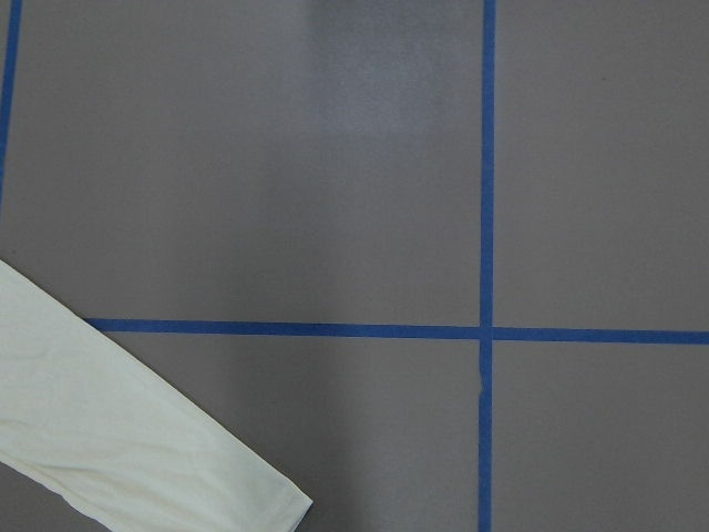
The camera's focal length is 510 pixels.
From where the picture was taken, the surface at 582,357 is about 0.391 m away.
The surface at 257,348 has a depth from the camera of 0.400 m.
Between the surface at 582,357 and the surface at 469,116, the distance is 0.207 m.
In this image, the depth of the surface at 677,480 is roughly 0.381 m.
The z-distance from the camera to the surface at 469,116 is 0.409 m.
The depth of the surface at 235,489 is 0.390 m.
